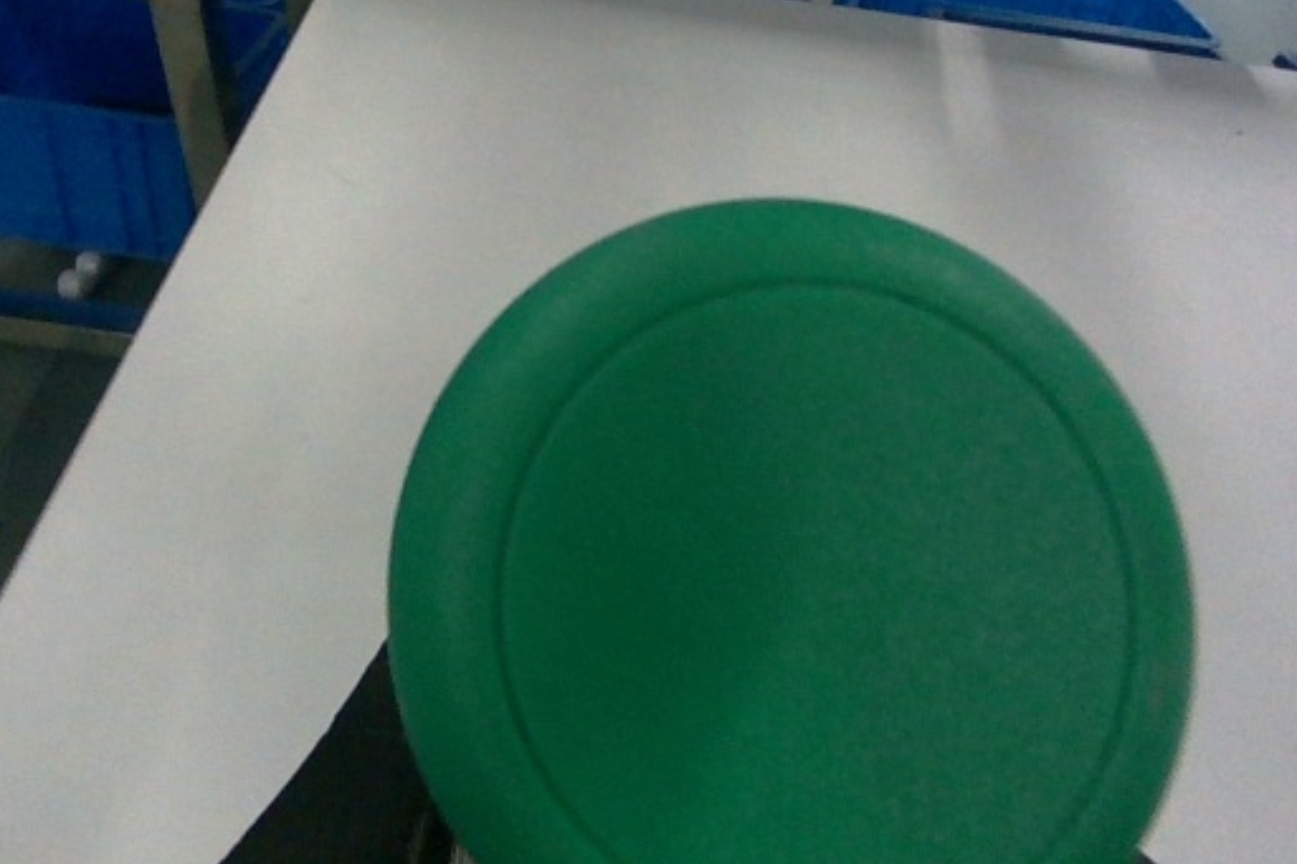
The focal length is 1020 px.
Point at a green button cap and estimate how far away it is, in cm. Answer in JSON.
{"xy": [799, 558], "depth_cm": 6.6}
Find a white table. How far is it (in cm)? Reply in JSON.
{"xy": [558, 105], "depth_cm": 48.7}
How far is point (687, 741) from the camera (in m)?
0.064
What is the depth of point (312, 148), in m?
0.453
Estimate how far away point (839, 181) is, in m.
0.467
